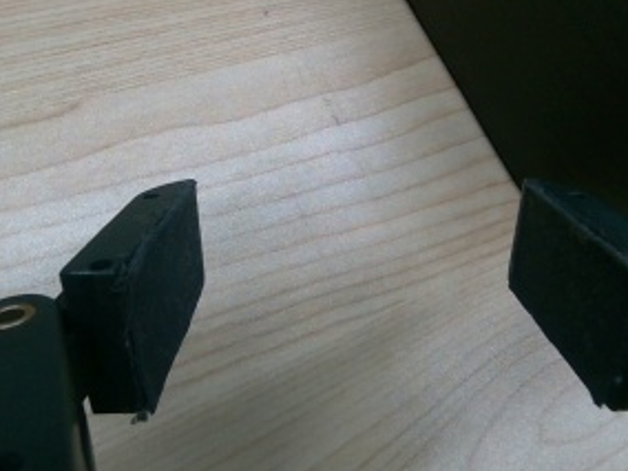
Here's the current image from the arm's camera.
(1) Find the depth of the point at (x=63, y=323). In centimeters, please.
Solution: 7.0cm
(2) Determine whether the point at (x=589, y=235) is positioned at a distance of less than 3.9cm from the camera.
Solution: no
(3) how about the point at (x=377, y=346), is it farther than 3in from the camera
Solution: yes
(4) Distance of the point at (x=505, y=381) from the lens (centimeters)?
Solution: 12.3cm
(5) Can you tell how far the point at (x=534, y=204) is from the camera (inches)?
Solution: 3.6in
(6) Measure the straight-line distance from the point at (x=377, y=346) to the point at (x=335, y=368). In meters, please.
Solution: 0.012m
